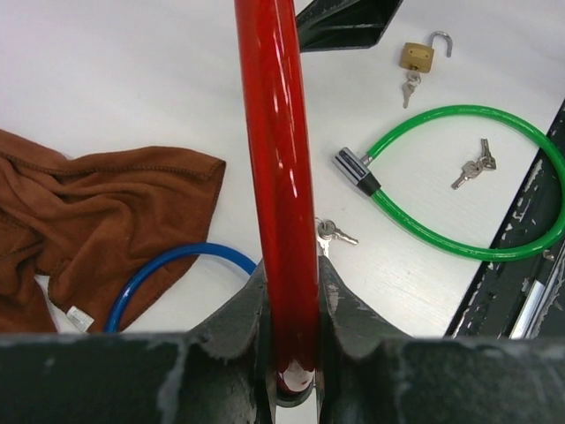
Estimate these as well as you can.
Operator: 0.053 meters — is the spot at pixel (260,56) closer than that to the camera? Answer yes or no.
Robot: no
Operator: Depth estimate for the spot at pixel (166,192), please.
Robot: 405 millimeters
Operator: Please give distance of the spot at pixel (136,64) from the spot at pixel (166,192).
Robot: 184 millimeters
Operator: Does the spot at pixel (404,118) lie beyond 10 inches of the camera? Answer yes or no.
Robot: yes
